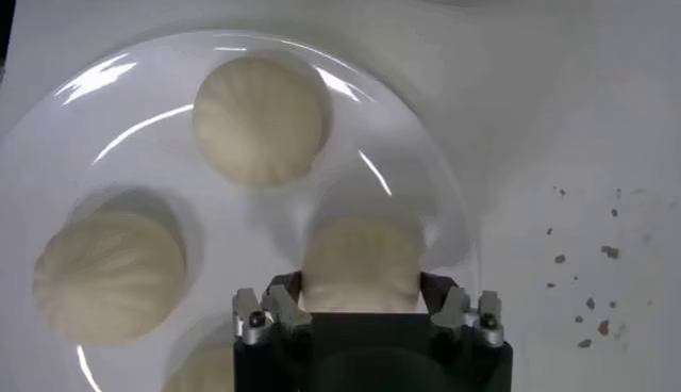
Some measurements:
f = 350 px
Q1. Which is further into the scene, the point at (211, 104) or the point at (460, 81)?
A1. point at (460, 81)

Q2. Which is further into the scene, the point at (590, 160) or the plate at pixel (128, 108)?
A2. point at (590, 160)

Q3. Give the 3D distance separating the point at (590, 160) and the plate at pixel (128, 108). (Unit: inches) A rough figure will do. Leave out the unit.
A3. 13

Q4. distance from camera to the point at (101, 206) (inches)? A rough figure will do. Leave out the unit.
A4. 9

Q5. The point at (475, 223) is how far from the camera (inches)? A rough figure will do. Leave out the unit.
A5. 10

